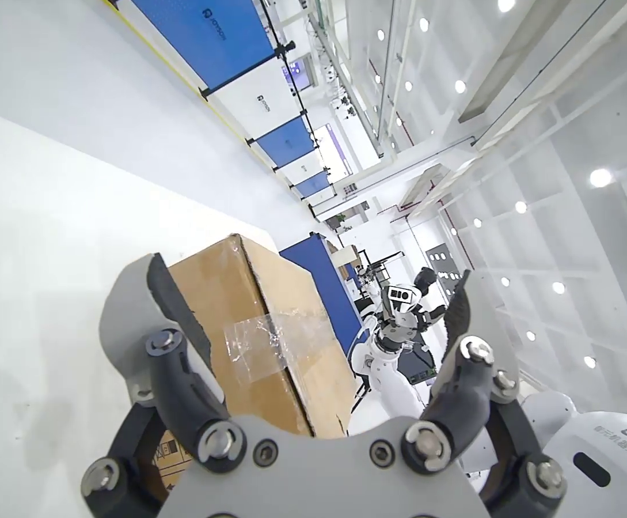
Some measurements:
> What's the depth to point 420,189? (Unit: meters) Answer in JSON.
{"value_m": 8.55}
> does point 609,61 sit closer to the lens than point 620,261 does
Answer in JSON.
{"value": true}
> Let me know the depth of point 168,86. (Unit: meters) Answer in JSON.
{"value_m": 2.63}
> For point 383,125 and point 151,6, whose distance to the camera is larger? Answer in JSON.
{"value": "point 383,125"}
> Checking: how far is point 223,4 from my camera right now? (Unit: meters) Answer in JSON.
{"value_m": 2.55}
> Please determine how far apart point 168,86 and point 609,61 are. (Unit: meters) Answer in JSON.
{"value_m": 6.30}
